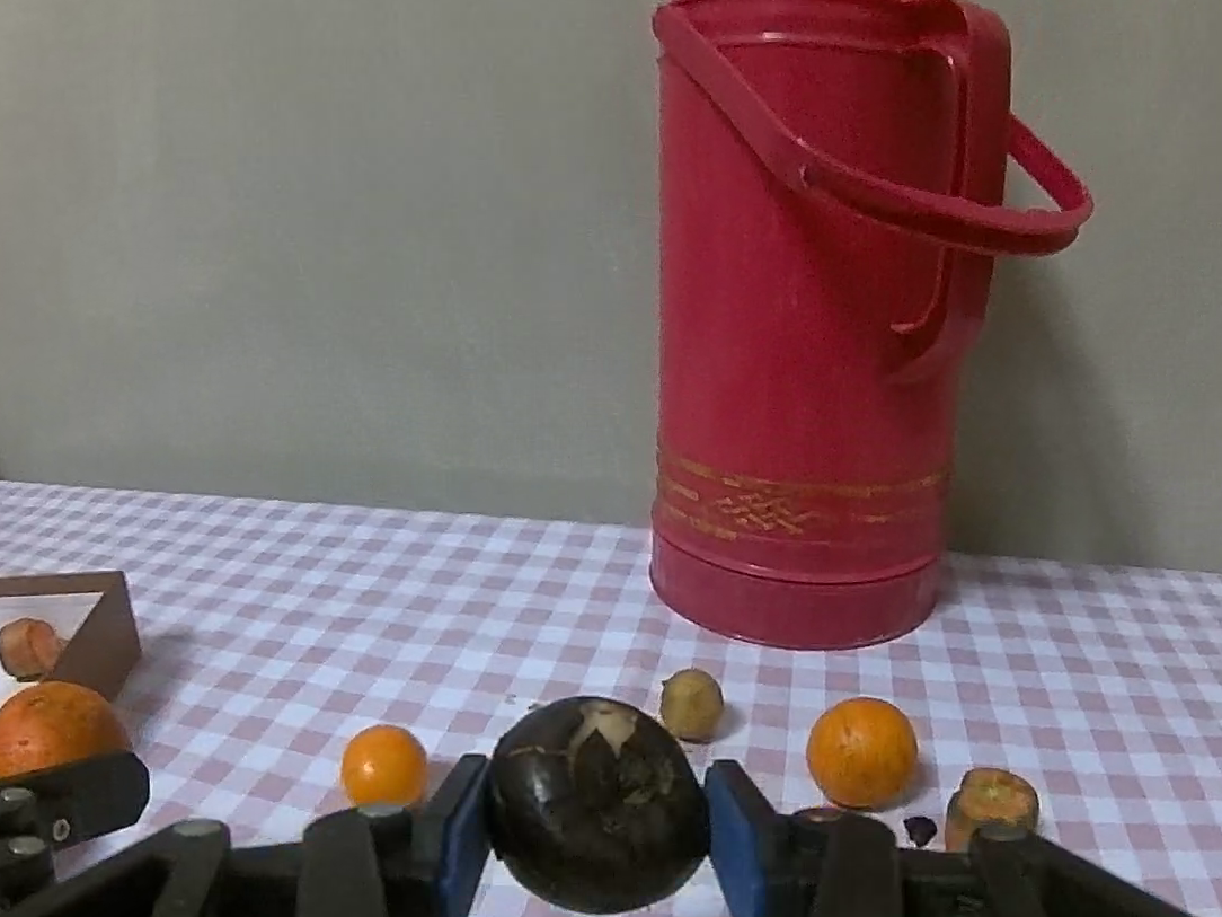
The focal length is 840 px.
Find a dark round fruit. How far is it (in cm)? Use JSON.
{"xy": [599, 812], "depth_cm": 12.8}
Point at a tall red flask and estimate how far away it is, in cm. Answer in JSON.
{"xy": [837, 131], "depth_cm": 28.3}
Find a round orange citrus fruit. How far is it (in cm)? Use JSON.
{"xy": [861, 747], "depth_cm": 26.9}
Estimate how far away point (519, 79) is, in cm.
44.0
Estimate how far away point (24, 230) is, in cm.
55.9
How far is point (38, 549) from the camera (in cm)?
48.5
